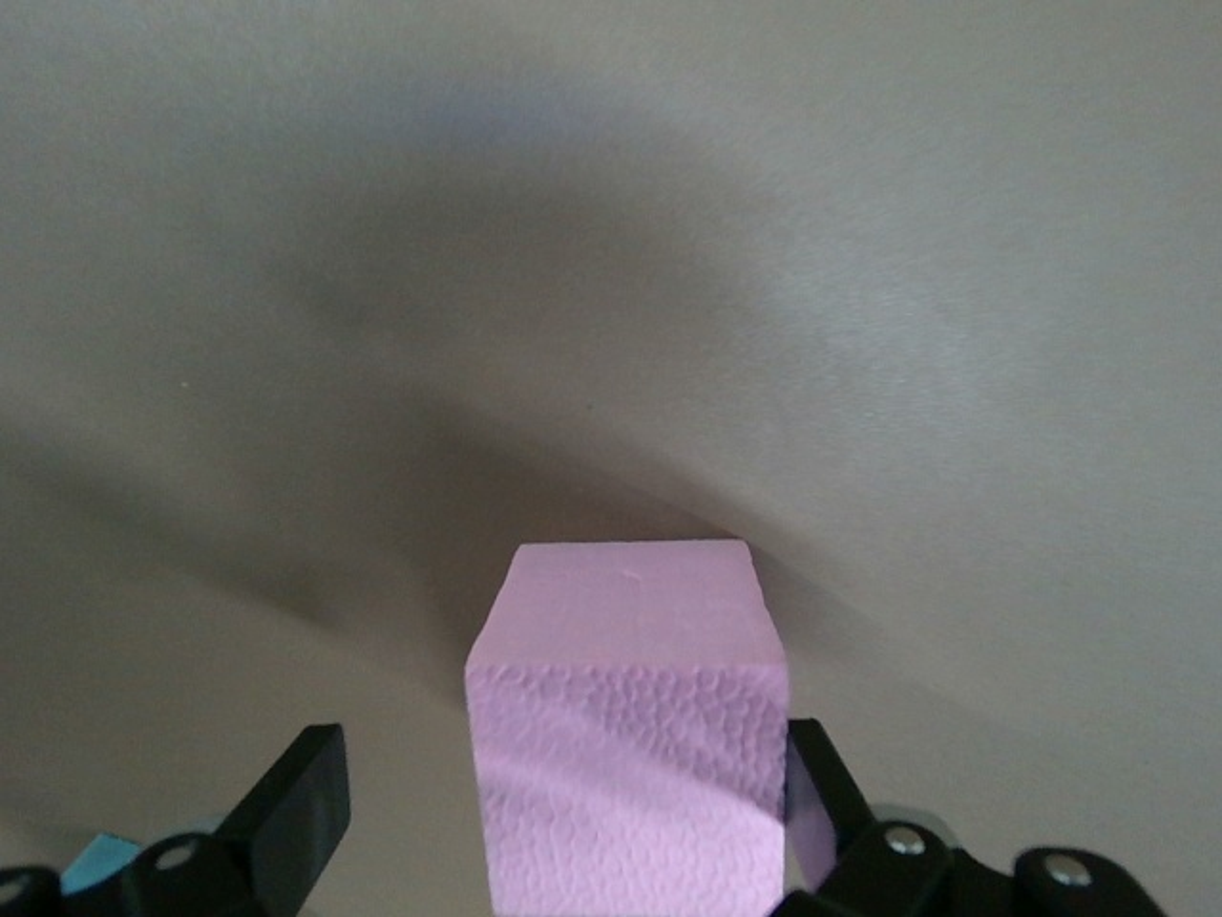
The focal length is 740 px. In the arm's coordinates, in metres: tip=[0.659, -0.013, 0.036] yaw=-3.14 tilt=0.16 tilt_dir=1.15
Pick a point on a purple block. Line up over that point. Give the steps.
Purple block: at (631, 679)
Where the gripper would land: (567, 730)
Offset right in the picture ≈ 0.015 m
Offset up in the picture ≈ 0.027 m
Picture right, in the arm's axes = (cos(yaw), sin(yaw)) = (cos(-3.14), sin(-3.14)) = (-1.000, -0.002)
Picture up, in the arm's axes = (-sin(yaw), cos(yaw)) = (0.002, -1.000)
Move = offset right × picture right + offset up × picture up = 0.015 × (-1.000, -0.002) + 0.027 × (0.002, -1.000) = (-0.015, -0.027) m
Target = tip + move = (0.659, -0.013) + (-0.015, -0.027) = (0.644, -0.040) m
Distance to move = √((-0.015)² + (-0.027)²) = 0.031 m
Lined up before the move (within 0.02 m)? 0.031 ≥ 0.02, so no
